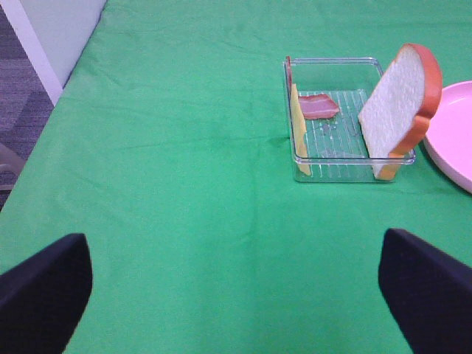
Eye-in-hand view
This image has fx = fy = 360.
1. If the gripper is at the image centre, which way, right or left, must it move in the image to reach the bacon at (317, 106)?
Right.
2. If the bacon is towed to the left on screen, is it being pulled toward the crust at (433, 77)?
No.
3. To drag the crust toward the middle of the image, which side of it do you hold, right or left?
Left.
